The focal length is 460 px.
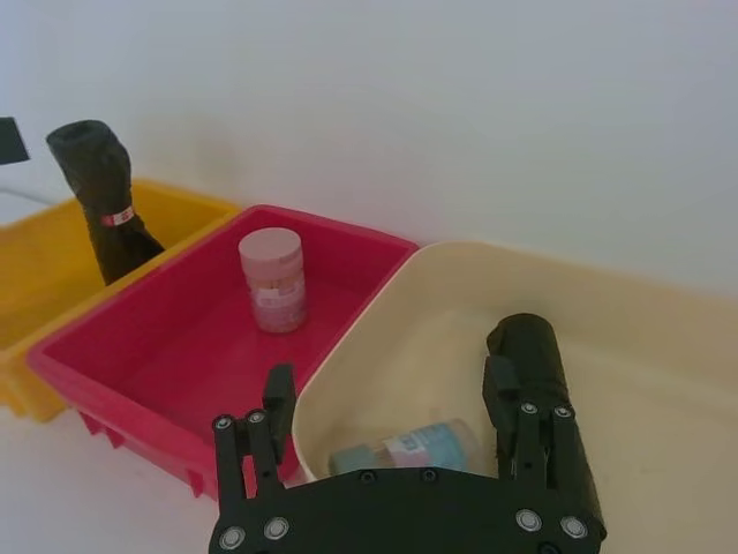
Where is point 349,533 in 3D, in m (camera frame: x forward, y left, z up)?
(0.096, 0.004, -0.055)

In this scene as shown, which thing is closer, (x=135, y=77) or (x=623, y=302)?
(x=623, y=302)

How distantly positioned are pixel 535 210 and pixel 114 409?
1.044 feet

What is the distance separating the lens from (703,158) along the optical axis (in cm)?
28.6

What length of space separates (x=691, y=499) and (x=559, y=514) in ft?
0.855

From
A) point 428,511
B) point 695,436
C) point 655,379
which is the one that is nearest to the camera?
point 428,511

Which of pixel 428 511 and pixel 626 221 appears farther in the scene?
pixel 626 221

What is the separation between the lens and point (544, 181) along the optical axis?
34.1 centimetres

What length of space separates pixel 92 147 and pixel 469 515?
37.3 cm

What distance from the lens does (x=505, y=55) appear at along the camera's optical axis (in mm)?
306

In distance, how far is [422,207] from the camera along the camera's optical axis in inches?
15.60

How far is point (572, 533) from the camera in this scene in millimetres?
91

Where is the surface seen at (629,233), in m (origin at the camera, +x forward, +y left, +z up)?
(0.333, -0.191, 0.032)

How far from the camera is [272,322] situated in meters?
0.384

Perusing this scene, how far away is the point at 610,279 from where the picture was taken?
34.5 centimetres

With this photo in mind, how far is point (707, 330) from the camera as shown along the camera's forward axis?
32.9 centimetres

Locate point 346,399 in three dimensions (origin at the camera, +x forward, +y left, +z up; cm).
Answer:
(30.0, 1.6, -8.1)

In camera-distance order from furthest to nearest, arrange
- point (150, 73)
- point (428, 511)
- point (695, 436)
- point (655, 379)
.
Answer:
1. point (150, 73)
2. point (655, 379)
3. point (695, 436)
4. point (428, 511)

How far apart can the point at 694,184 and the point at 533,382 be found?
169 millimetres

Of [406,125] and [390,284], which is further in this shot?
[406,125]

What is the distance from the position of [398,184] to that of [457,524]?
12.86 inches

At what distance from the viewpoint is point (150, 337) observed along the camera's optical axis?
1.175ft

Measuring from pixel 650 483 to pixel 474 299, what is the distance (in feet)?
0.598
